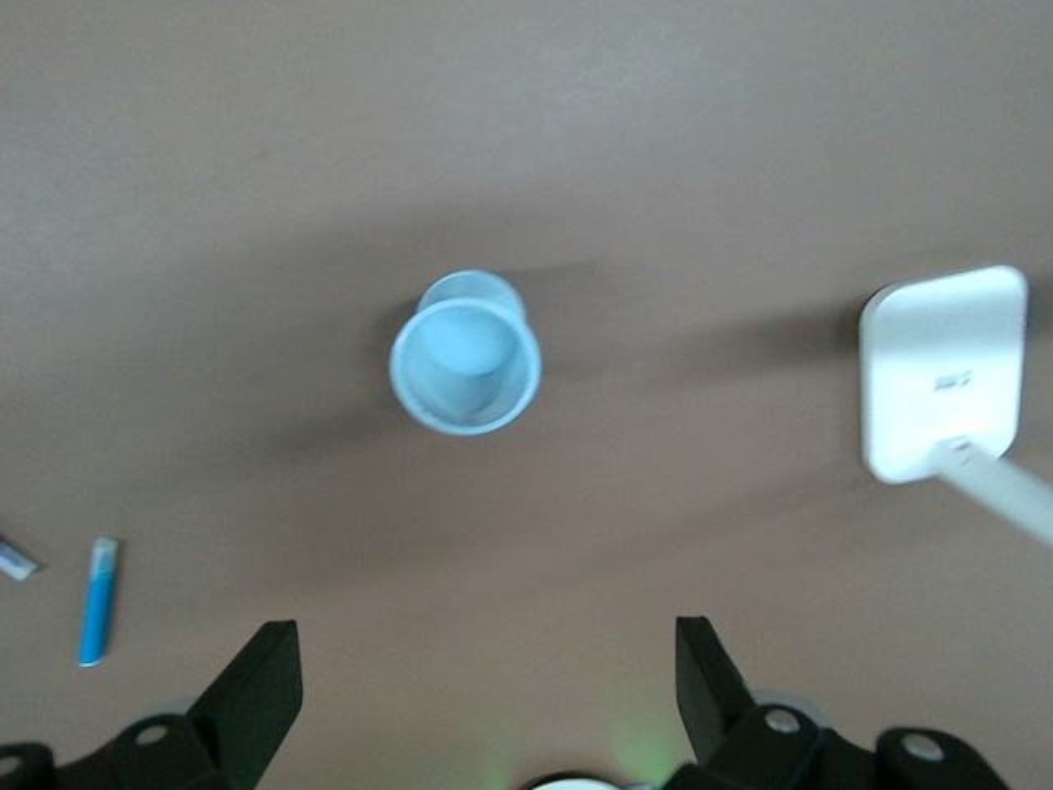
Q1. As a shutter curtain closes across the frame starting from the left, which is hidden last, the white desk lamp at <941, 338> or the blue cup at <466, 354>?
A1. the white desk lamp

Q2. If the camera were centred on the white desk lamp at <941, 338> and should pan to centre the blue marker at <104, 552>, which pan direction would be an error, right or left?
A2. right

Q3. If a wiper moved leftward across the whole photo, which would it pass later, the blue marker at <104, 552> or the blue cup at <466, 354>?
A3. the blue marker

Q4. Treating the picture as a map oriented with south at the top, which is further south: the blue marker at <104, 552> or the blue cup at <466, 354>?
A4. the blue cup

